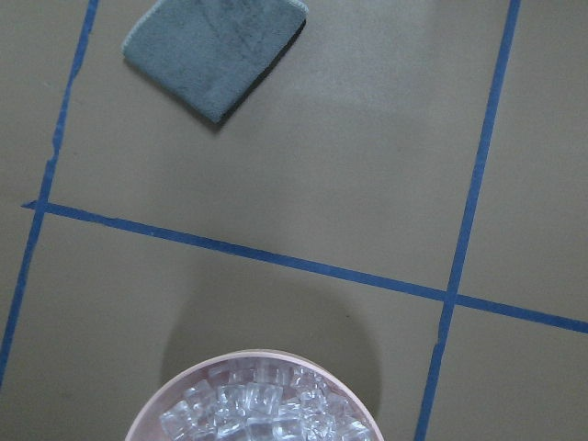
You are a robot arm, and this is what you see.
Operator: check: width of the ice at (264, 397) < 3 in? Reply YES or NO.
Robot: YES
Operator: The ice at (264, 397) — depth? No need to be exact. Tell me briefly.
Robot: Around 13 in.
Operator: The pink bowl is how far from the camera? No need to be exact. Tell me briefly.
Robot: I'd say 13 in.
